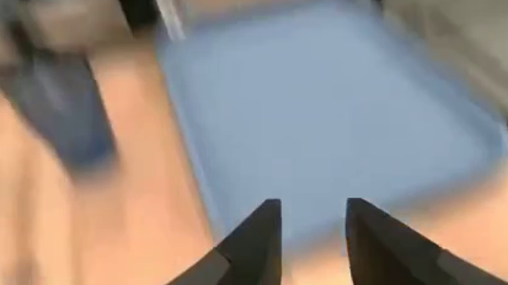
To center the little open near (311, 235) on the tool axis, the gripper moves 1.0 in to the right and 6.1 in down.
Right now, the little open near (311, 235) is 10.8 in from the gripper tips.
